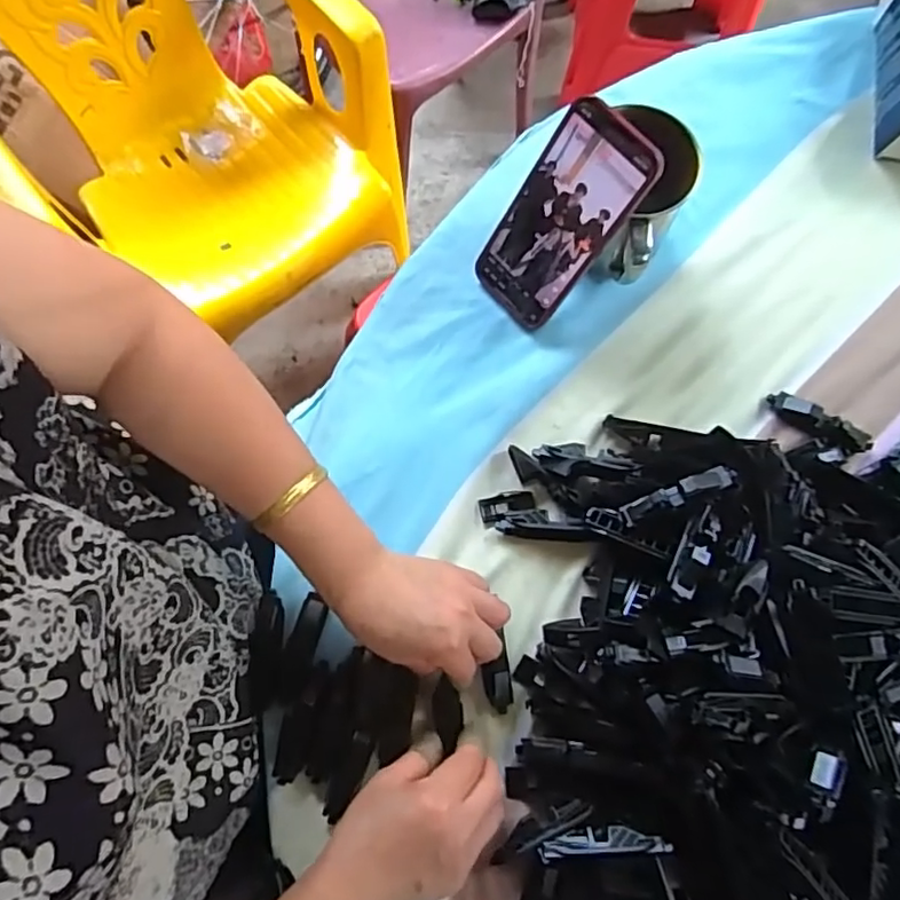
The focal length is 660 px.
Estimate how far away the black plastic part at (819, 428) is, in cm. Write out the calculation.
Edge pixels: (767, 396), (867, 450)
Real span across the view ≈ 8.8 cm
Apparent span = √((867 − 767)² + (450 − 396)²) = 114 px
Depth = focal length × real span ÷ apparent span = 660 × 8.8 ÷ 114 = 50.9 cm
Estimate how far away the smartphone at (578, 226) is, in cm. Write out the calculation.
Edge pixels: (629, 122), (495, 301)
Real span across the view ≈ 16.5 cm
Apparent span = √((629 − 495)² + (301 − 122)²) = 224 px
Depth = focal length × real span ÷ apparent span = 660 × 16.5 ÷ 224 = 48.6 cm
